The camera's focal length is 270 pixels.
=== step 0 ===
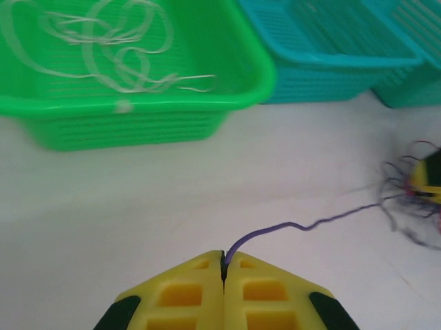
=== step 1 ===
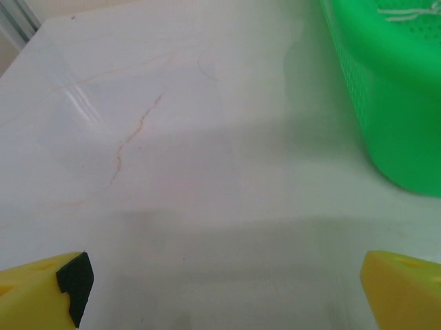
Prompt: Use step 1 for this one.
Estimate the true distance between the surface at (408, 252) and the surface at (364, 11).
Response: 11 cm.

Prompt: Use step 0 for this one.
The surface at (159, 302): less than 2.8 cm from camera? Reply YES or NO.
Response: NO.

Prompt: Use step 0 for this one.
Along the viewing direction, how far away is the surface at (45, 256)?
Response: 21 cm.

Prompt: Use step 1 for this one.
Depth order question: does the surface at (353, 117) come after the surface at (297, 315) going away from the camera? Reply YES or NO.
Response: YES.

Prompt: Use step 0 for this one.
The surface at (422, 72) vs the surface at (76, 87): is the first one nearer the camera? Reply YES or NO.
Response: NO.

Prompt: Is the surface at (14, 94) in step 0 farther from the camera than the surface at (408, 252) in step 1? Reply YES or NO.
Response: YES.

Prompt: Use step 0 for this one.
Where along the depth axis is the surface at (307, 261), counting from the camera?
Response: 27 cm.

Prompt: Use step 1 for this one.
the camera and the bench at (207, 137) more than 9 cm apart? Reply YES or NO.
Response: YES.

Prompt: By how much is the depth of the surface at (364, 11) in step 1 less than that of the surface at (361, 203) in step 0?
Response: 25 cm.

